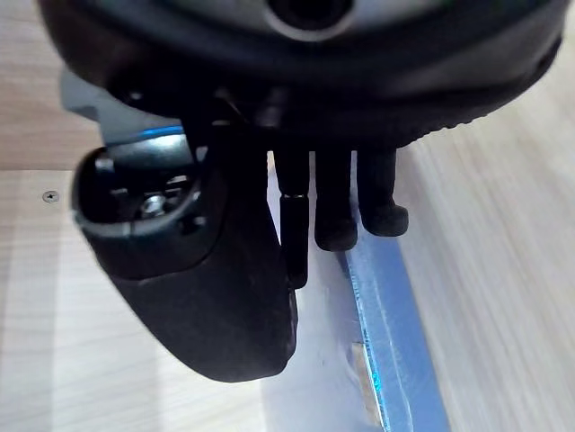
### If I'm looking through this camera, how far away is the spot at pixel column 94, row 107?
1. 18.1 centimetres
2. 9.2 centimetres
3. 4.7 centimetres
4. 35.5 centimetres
3

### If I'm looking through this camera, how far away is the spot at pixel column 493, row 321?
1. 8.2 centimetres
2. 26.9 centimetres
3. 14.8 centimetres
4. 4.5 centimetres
3

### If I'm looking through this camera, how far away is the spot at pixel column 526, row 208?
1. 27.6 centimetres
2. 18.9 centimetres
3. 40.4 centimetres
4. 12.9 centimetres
4

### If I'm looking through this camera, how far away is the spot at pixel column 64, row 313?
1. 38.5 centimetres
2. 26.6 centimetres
2

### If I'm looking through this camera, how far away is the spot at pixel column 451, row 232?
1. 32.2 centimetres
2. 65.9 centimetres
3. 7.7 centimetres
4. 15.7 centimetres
4

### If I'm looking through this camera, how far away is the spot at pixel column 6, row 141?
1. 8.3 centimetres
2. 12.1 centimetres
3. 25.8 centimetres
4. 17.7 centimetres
3

